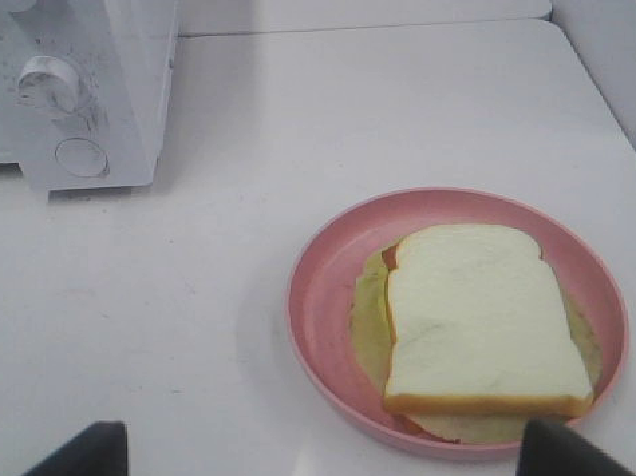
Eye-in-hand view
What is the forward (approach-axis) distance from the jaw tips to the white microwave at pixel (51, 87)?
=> 35cm
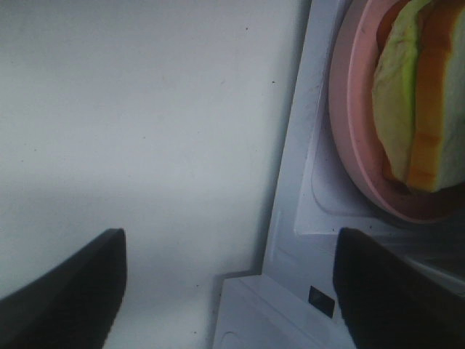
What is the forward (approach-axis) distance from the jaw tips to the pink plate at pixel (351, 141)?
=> 12cm
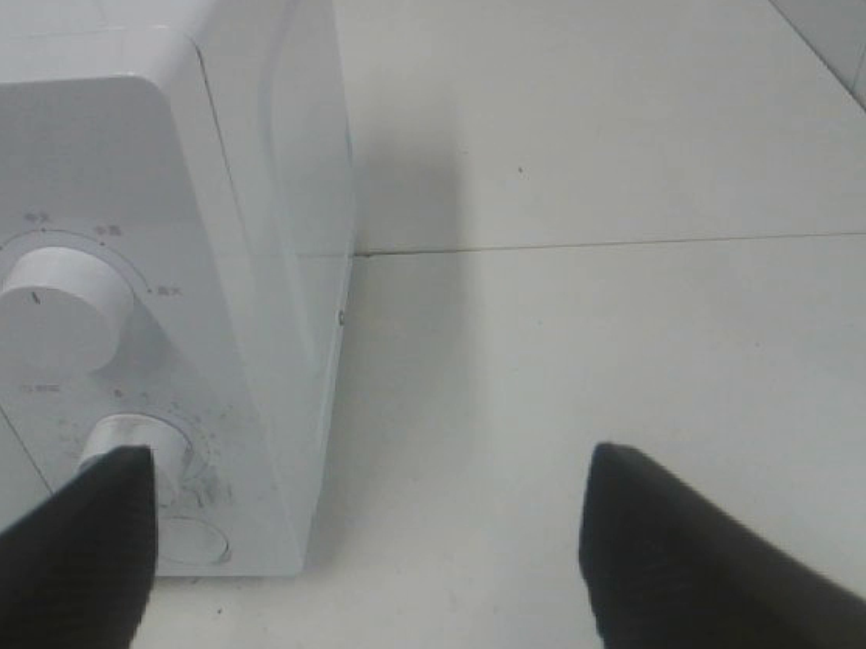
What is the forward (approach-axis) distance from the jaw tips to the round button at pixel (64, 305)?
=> 11cm
